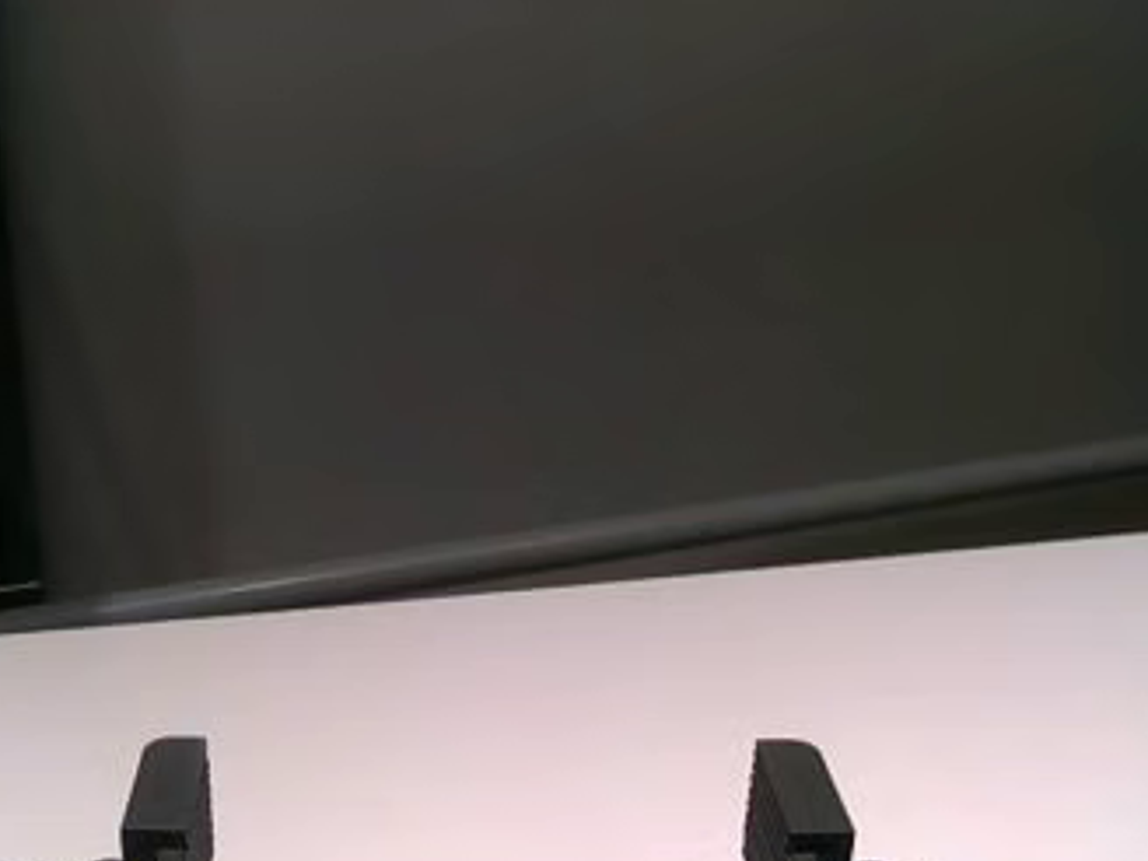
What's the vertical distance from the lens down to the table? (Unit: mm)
212 millimetres
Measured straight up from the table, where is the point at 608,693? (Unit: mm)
0 millimetres
